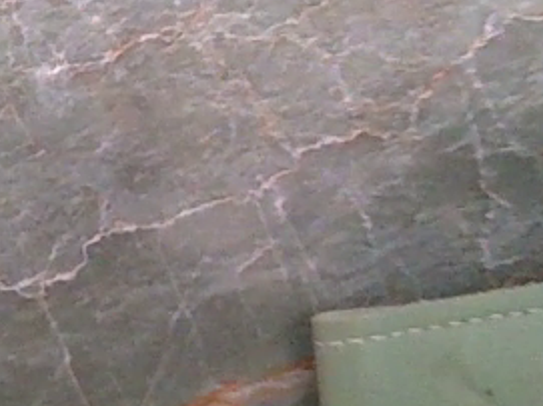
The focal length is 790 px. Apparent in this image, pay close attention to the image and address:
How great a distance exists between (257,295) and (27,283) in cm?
3.5

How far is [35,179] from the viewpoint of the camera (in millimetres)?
113

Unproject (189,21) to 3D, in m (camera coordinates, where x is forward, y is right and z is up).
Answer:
(0.119, -0.013, 0.028)

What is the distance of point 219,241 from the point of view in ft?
0.397

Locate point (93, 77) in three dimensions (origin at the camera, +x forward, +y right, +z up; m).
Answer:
(0.115, -0.027, 0.019)

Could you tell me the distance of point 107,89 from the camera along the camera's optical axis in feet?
0.379

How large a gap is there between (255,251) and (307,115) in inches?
0.88

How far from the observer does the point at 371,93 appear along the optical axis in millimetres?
126

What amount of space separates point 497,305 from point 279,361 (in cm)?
3.3

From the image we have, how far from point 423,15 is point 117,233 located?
0.059 metres

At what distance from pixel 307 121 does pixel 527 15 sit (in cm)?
4.0

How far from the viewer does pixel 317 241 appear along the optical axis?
125 mm

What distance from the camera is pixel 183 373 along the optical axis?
0.120 m

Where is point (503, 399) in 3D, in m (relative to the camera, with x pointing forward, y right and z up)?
(0.120, 0.033, -0.028)

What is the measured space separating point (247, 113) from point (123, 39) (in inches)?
0.86

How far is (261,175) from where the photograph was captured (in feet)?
0.401

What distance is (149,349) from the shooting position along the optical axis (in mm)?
119

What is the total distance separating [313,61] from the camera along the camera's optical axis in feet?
0.406
